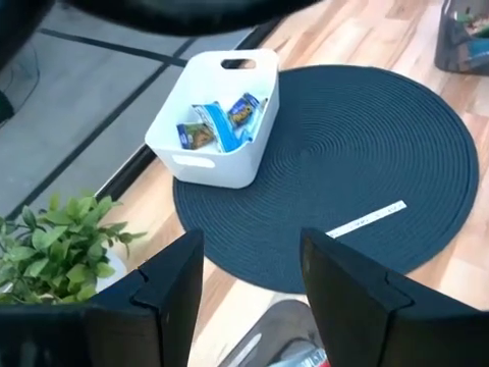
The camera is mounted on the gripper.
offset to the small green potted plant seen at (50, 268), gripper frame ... left by 164 millimeters; down by 112 millimeters; forward by 151 millimeters
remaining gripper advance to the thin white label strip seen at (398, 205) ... 246 millimeters
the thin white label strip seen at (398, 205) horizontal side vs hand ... right
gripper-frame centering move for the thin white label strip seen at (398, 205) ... right by 187 millimeters; down by 91 millimeters
